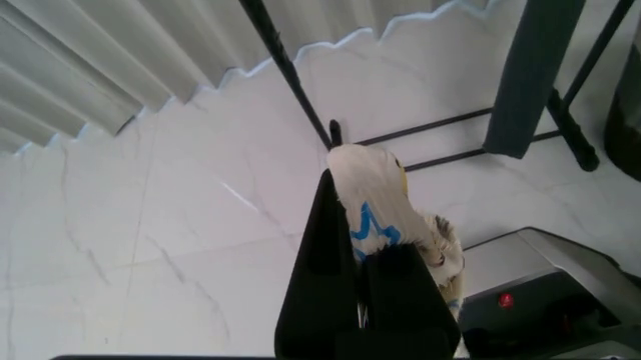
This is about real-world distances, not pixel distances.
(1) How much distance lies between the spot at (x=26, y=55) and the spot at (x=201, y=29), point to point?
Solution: Just about 0.67m.
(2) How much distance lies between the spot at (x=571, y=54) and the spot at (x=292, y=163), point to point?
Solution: Just about 1.04m.
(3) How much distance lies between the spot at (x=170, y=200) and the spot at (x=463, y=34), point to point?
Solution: Just about 1.35m.
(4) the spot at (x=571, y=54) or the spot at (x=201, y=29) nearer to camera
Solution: The spot at (x=571, y=54).
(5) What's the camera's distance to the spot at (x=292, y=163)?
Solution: It's 1.25m away.
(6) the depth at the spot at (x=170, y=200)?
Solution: I'd say 1.33m.
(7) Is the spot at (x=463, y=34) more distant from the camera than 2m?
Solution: no
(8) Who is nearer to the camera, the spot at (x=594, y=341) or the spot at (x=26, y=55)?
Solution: The spot at (x=594, y=341), I think.
